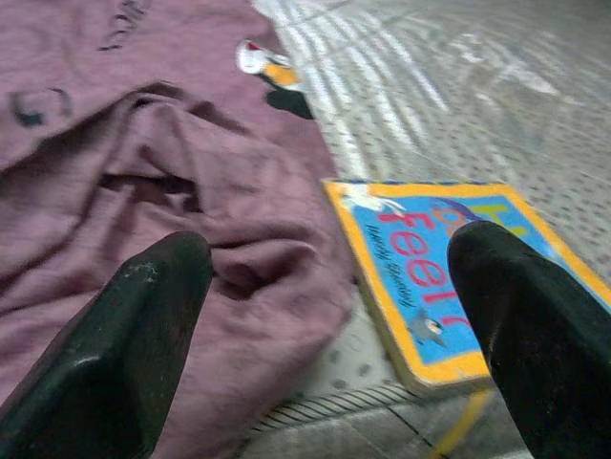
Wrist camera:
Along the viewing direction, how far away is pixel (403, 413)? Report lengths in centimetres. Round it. Around 20 cm.
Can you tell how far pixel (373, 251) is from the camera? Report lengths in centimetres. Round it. Around 26 cm.
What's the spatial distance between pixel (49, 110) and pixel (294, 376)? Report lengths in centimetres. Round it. Around 16 cm.
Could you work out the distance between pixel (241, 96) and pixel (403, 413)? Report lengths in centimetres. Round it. Around 28 cm.
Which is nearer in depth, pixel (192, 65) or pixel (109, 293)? Pixel (109, 293).
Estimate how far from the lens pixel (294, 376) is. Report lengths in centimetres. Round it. Around 16 cm.
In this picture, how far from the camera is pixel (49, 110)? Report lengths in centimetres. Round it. Around 18 cm.
